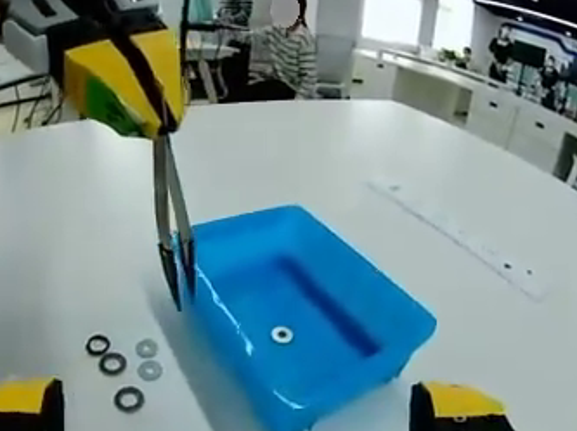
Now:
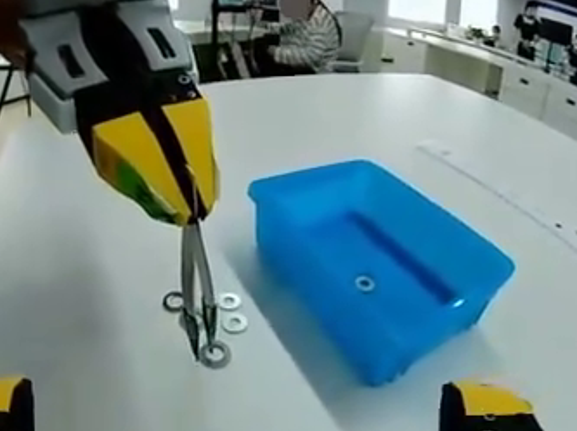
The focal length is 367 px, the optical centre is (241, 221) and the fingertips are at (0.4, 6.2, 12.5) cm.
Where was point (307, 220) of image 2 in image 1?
[232, 267]
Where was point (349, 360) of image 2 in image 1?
[256, 415]
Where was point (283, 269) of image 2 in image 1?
[202, 316]
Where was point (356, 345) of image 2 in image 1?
[262, 401]
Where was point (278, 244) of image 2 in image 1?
[200, 291]
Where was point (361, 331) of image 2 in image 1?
[262, 390]
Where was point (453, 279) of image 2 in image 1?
[376, 331]
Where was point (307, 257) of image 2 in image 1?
[225, 306]
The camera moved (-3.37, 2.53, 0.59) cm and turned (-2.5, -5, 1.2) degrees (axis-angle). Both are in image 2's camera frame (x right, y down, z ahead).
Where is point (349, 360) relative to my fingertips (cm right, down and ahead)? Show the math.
Match in image 1: (256, 415)
Lens distortion: too large to triangulate
Depth ≈ 19.8 cm
Right of the camera ≈ 6.3 cm
Down from the camera ≈ 8.2 cm
From the fingertips = (right, down, depth) - fingertips = (6.3, 8.2, 19.8) - (0.4, 6.2, 12.5) = (5.9, 2.0, 7.3) cm
Between the fingers? no
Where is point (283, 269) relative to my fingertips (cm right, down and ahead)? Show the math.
Match in image 1: (202, 316)
Lens distortion: small
Without the rotation = (202, 316) rotated by (2.5, 5, -1.2) degrees = (236, 299)
Shift in x = 236 - 283 = -47 px
Pixels from centre = 236 - 241 = -5 px
Depth = (focal length * move right - pixels from centre * move ahead) / shift = (367 * (-3.37) - (-5) * 0.59) / (-47) = (-1236.79 - (-2.95)) / (-47) = -1233.84 / (-47) = 26.3 cm
Right of the camera = (x - centre x) * depth / focal length = (283 - 241) * 26.3 / 367 = 3.0 cm
Down from the camera = (y - centre y) * depth / focal length = (269 - 221) * 26.3 / 367 = 3.4 cm
From the fingertips = (right, down, depth) - fingertips = (3.0, 3.4, 26.3) - (0.4, 6.2, 12.5) = (2.6, -2.8, 13.8) cm
Between the fingers? no
